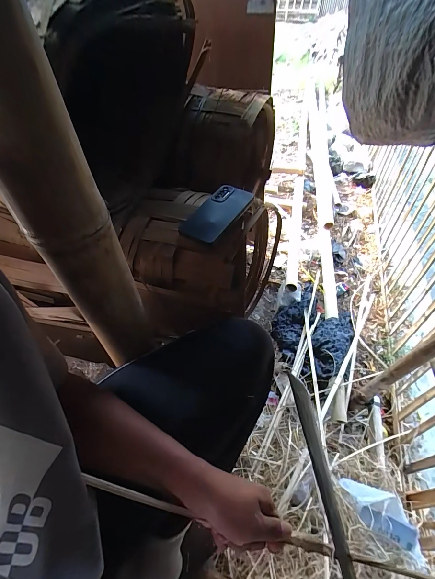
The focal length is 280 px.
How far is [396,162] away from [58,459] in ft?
8.448

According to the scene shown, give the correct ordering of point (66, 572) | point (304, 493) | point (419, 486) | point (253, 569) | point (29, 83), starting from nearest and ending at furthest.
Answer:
point (29, 83) → point (66, 572) → point (253, 569) → point (304, 493) → point (419, 486)

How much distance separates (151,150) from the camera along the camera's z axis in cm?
80.3

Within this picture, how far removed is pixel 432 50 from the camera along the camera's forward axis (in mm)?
628

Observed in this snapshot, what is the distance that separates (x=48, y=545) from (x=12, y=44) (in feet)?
1.401

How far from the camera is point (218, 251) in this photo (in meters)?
0.493

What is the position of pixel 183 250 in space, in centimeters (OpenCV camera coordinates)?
(-6.2, -7.1, 50.4)

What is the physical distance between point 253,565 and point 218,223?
936 millimetres

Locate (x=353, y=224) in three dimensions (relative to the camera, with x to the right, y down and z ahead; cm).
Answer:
(105.2, -50.1, 215.2)

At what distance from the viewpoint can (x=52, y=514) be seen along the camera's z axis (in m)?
0.291

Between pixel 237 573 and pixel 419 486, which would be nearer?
pixel 237 573

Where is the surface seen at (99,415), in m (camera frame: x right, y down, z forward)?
(-0.151, 0.161, 0.358)

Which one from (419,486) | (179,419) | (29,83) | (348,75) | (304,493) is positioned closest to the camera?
(29,83)

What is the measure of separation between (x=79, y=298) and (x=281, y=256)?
64.39 inches

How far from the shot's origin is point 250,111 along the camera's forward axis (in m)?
0.707

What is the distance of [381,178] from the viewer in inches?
91.33

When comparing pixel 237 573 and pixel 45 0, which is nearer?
pixel 45 0

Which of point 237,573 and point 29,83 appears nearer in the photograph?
point 29,83

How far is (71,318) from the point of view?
569mm

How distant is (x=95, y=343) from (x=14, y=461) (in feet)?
1.563

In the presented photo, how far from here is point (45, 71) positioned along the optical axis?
0.196 meters

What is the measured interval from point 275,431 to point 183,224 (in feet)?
3.079

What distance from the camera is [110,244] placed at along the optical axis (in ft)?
1.032
